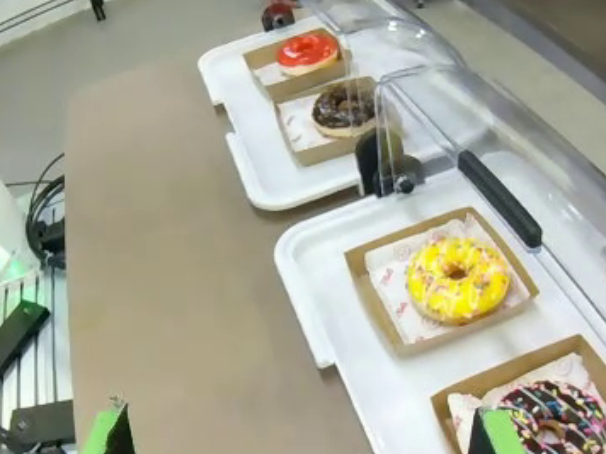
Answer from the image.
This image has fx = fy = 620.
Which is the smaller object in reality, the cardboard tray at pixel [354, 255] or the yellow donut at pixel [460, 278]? the yellow donut
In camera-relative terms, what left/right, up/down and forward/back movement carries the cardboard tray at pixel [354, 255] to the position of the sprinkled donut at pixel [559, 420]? right 13.7 cm, down 12.4 cm, back 17.8 cm
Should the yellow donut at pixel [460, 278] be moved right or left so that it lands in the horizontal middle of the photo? left
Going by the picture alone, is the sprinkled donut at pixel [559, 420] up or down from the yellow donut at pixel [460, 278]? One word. down
